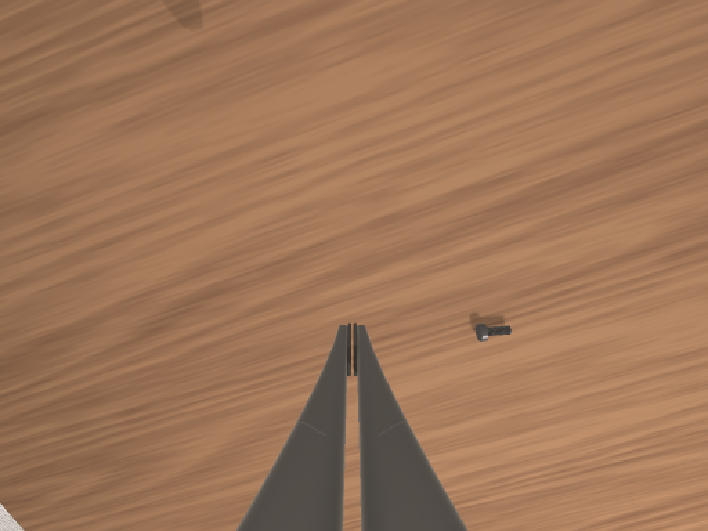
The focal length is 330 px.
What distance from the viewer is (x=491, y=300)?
0.929ft

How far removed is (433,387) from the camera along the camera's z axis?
1.012 ft

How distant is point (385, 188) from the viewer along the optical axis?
0.839ft

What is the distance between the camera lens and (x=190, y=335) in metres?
0.292

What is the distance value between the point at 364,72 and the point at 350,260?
140 mm

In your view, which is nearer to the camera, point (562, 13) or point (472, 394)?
point (562, 13)

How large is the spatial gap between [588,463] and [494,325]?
0.643 feet

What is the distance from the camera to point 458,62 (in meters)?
0.231

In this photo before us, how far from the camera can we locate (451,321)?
0.947ft

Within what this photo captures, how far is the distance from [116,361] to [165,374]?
4.4 cm

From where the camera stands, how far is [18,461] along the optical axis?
1.093 feet

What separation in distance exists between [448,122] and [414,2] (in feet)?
0.265

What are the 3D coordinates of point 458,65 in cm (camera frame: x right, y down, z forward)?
(7.4, -14.2, 23.1)

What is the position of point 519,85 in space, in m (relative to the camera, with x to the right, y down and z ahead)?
(0.119, -0.130, 0.235)

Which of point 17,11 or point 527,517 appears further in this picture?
point 527,517

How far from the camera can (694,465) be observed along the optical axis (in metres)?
0.336

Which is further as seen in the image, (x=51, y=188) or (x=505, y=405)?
(x=505, y=405)

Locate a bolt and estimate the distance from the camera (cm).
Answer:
[491, 331], 28.0 cm
